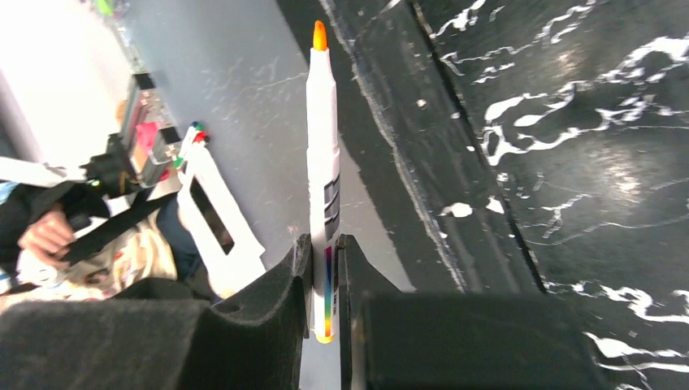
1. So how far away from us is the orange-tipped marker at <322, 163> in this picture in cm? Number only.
10.5
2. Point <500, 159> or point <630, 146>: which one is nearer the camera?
point <630, 146>
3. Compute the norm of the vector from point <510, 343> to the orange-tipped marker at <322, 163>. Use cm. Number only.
7.9
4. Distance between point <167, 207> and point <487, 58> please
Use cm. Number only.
81.4
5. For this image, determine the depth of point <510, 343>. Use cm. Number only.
3.2
